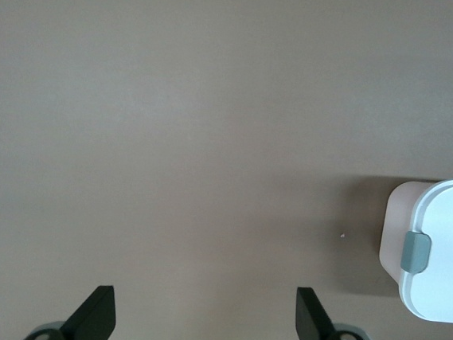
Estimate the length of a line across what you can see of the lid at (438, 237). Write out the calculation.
Actual size ≈ 22.7 cm
Opposite edges: (438, 183), (438, 320)
Size in pixels = 320 − 183 = 137 px
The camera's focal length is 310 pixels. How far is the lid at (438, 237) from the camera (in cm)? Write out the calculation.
Depth = focal length × actual size ÷ size in pixels = 310 × 22.7 ÷ 137 = 51.4 cm
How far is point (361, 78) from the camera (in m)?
0.586
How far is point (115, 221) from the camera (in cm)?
64.0
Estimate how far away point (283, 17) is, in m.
0.570
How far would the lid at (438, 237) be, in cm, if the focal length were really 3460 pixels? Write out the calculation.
Depth = focal length × actual size ÷ size in pixels = 3460 × 22.7 ÷ 137 = 573.3 cm
